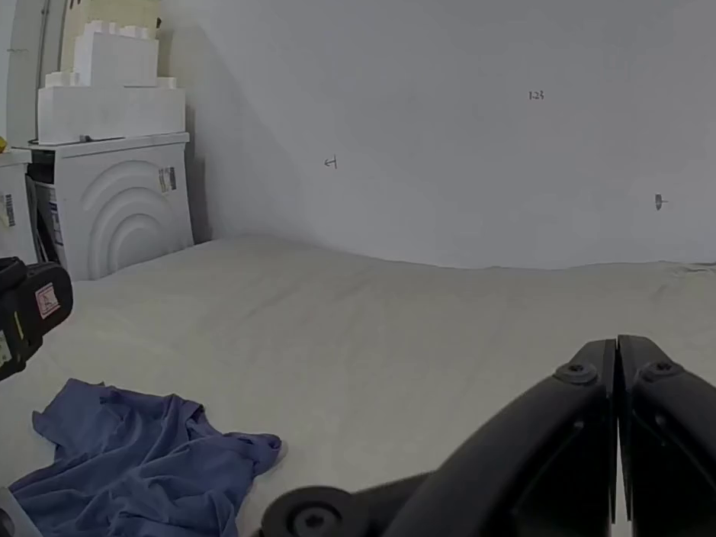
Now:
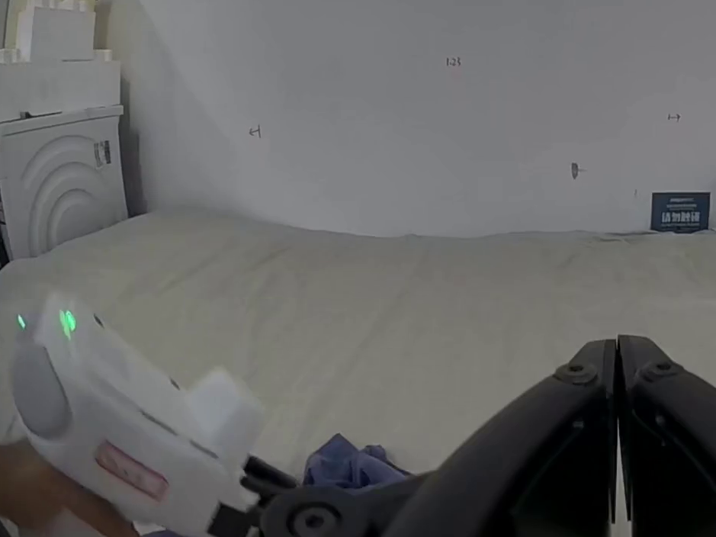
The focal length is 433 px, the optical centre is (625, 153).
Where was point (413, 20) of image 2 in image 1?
[494, 54]
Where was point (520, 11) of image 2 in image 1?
[601, 45]
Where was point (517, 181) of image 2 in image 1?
[601, 212]
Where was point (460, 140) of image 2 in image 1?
[545, 173]
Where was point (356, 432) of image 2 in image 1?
hidden
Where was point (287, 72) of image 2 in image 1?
[364, 105]
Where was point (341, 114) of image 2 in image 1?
[422, 146]
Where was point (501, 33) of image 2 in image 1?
[583, 67]
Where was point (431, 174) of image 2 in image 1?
[514, 206]
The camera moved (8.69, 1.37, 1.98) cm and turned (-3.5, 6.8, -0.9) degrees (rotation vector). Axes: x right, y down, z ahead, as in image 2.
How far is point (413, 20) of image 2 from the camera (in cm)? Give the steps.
Same point in image 1: (494, 54)
Lens distortion: too large to triangulate
Estimated depth: about 104.5 cm
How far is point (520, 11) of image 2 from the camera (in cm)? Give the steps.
Same point in image 1: (601, 45)
Lens distortion: too large to triangulate
Estimated depth: about 109.8 cm
